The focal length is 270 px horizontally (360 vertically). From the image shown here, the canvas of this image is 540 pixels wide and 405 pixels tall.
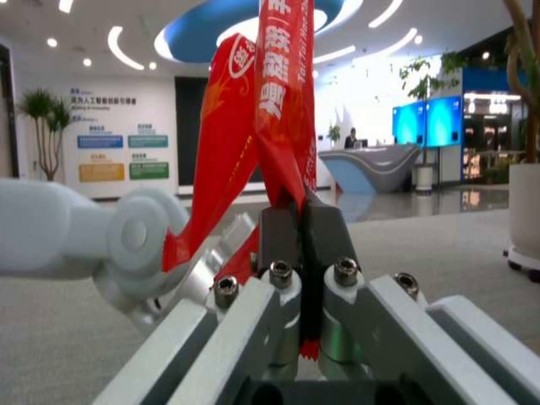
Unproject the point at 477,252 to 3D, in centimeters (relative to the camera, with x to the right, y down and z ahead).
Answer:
(154.1, 28.5, 205.3)

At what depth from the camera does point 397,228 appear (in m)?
2.966

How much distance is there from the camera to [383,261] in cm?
191.5

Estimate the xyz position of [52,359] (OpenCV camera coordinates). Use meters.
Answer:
(-0.824, 0.440, 1.016)

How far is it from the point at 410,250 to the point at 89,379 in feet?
6.868

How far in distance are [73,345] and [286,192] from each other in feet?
4.397

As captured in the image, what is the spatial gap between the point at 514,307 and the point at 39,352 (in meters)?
2.018

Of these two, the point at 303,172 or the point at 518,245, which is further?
the point at 518,245

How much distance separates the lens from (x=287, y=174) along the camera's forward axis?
0.387 feet

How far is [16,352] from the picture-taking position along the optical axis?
1.075 meters

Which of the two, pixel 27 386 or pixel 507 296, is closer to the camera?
pixel 27 386

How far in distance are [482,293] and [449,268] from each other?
0.376 meters

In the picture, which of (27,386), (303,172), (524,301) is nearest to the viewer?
(303,172)

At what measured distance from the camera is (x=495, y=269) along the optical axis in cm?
171.8

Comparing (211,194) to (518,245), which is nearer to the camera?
(211,194)

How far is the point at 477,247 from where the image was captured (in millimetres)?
2181

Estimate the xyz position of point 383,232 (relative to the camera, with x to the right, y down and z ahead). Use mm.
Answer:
(1124, 229, 2771)

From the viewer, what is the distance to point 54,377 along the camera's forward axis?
922mm

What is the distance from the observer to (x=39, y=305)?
1472 millimetres

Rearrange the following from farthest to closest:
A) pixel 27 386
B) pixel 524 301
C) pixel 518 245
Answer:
pixel 518 245, pixel 524 301, pixel 27 386

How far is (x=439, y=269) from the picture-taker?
1.746 m

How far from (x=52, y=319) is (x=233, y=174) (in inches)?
64.16

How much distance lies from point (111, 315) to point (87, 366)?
36.5 centimetres
